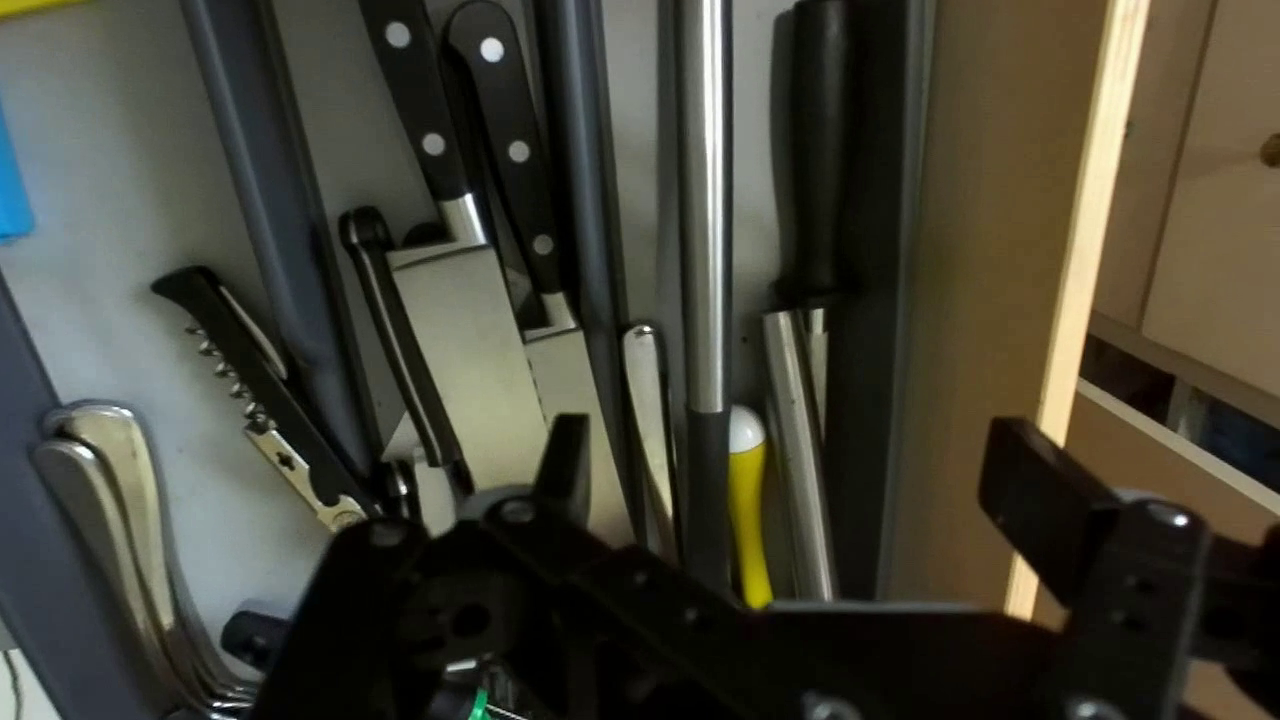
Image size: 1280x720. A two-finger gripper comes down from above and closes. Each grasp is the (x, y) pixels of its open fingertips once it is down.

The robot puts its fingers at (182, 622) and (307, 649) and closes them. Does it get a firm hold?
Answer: No

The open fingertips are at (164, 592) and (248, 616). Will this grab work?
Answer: No

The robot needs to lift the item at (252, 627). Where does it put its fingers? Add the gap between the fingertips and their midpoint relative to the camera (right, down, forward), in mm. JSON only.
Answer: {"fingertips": [[211, 579], [294, 665]], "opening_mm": 58, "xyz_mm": [-171, 115, 323]}

